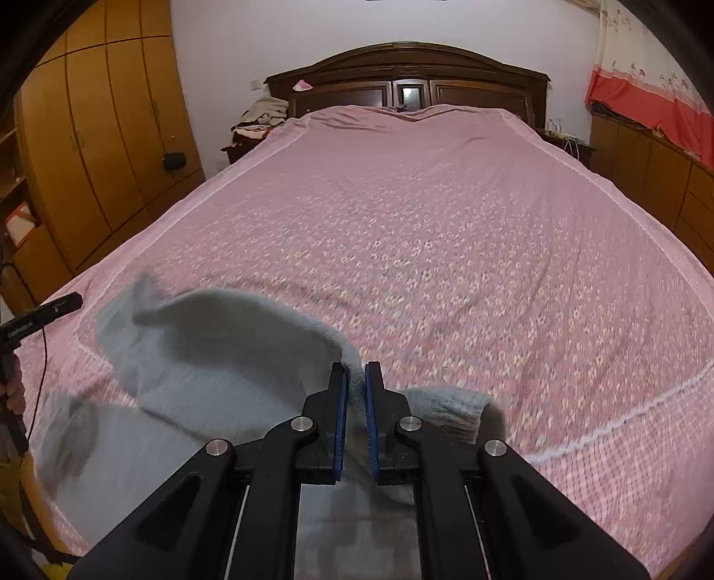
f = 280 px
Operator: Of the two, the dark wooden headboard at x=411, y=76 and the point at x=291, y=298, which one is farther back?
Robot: the dark wooden headboard at x=411, y=76
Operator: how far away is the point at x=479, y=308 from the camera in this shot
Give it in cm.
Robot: ~26.1 centimetres
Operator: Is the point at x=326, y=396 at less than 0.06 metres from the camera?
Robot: no
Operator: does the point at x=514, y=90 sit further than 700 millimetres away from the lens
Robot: yes
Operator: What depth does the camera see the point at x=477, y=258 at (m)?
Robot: ~0.317 metres
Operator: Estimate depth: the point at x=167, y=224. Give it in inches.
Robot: ~24.1 inches
